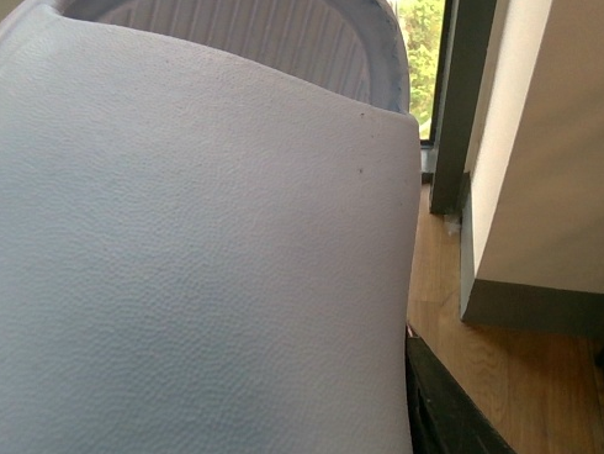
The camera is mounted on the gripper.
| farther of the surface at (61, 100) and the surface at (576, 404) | the surface at (576, 404) |
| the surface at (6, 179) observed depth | 7 cm |
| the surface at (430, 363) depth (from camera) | 8 cm |
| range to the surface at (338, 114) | 8 cm |
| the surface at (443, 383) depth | 7 cm |
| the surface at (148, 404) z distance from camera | 6 cm |
